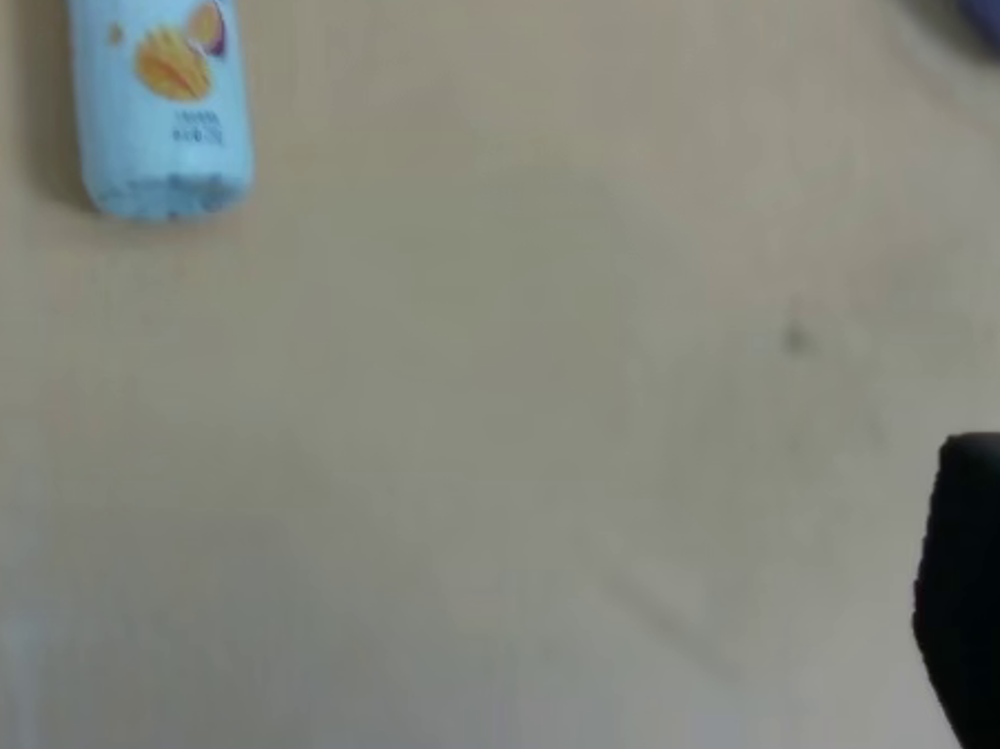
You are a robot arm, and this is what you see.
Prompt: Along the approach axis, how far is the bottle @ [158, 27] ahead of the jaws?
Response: 27.5 centimeters

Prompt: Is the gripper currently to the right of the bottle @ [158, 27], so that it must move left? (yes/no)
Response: yes

